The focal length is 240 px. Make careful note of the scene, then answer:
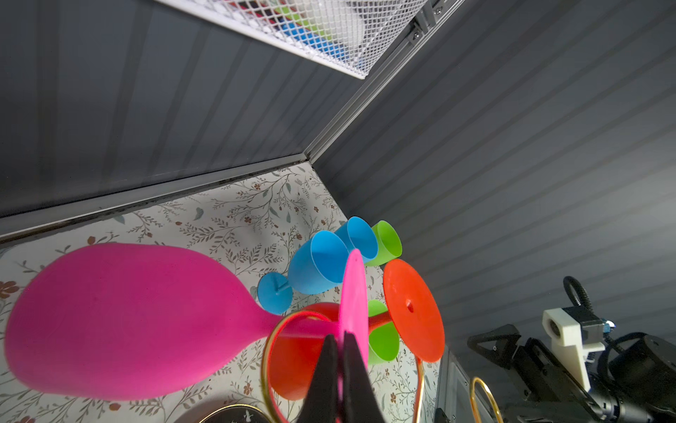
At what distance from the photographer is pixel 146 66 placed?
0.247m

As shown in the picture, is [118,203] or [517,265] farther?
[517,265]

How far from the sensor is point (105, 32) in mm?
202

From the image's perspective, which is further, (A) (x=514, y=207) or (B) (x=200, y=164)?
(A) (x=514, y=207)

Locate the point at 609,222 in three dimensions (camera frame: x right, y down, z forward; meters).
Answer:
(0.593, 0.023, 0.518)

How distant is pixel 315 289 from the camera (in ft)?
1.193

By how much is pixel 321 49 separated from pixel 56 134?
290 millimetres

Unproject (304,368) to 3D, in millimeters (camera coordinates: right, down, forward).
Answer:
(-31, 135, 219)

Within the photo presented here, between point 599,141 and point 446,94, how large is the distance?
0.319 meters

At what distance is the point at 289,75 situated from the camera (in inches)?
16.11

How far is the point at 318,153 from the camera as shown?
793mm

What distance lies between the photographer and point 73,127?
250 millimetres

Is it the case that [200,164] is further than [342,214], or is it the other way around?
[342,214]

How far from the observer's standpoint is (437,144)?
24.85 inches

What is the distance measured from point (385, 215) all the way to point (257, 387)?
540 millimetres

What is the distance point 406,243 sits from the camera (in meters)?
0.753

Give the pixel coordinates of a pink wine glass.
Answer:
(127, 321)

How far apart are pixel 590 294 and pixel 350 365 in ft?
2.604
